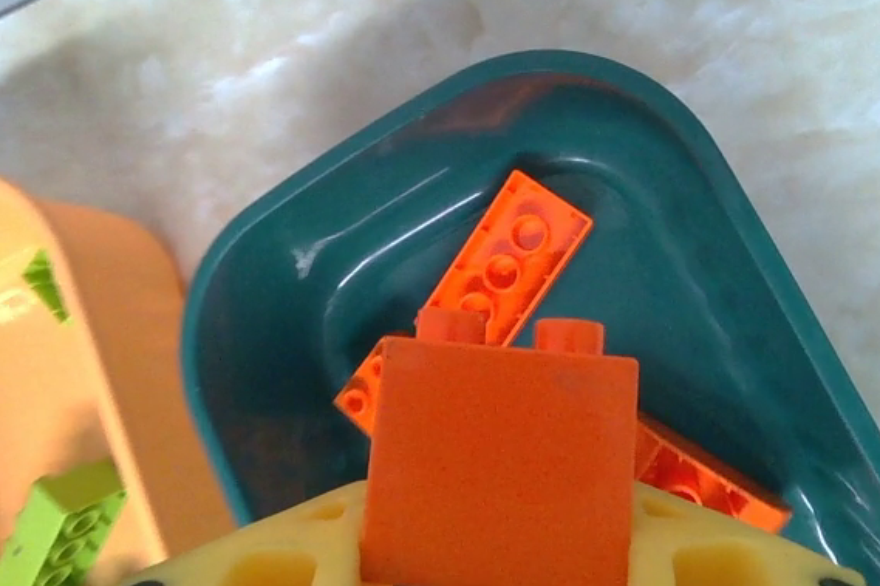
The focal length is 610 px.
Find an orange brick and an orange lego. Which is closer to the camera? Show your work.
Orange brick: at (676, 466), depth ≈ 18.6 cm
Orange lego: at (518, 430), depth ≈ 7.3 cm
Depths: 7.3 < 18.6
Answer: orange lego
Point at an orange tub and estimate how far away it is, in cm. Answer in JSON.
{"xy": [51, 404], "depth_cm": 27.6}
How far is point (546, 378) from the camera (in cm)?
7.5
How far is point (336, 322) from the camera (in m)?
0.231
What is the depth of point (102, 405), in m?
0.190
